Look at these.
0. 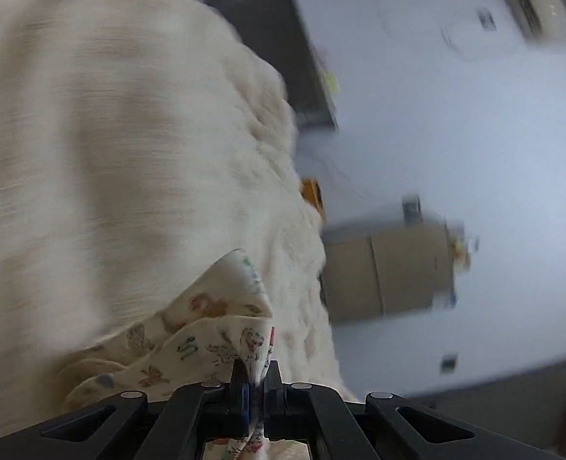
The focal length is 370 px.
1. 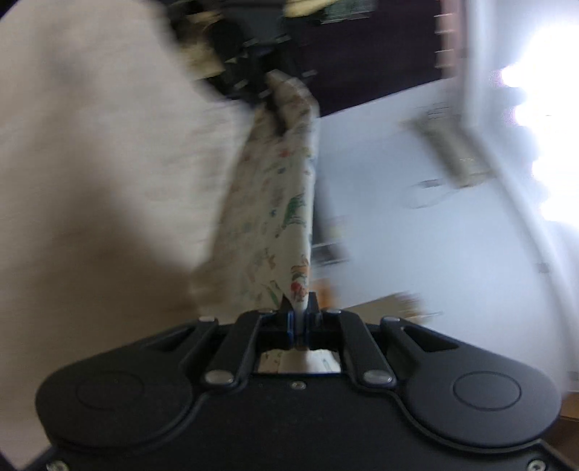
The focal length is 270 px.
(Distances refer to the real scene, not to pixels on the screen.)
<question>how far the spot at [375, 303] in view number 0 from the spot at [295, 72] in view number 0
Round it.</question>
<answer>1.1 m</answer>
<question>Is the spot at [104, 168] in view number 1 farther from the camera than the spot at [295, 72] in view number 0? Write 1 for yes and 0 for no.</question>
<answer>0</answer>
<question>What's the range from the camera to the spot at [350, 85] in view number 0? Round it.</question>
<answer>1.8 m</answer>
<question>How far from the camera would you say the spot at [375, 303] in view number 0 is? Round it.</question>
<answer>1.6 m</answer>
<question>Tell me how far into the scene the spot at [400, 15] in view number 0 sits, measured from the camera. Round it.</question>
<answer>1.7 m</answer>
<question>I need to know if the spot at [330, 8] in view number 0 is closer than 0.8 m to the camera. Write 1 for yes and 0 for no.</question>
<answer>0</answer>
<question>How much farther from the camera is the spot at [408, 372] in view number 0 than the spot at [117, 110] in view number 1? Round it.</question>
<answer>1.7 m</answer>
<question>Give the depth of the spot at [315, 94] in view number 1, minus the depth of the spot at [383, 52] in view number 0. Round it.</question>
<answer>0.3 m</answer>
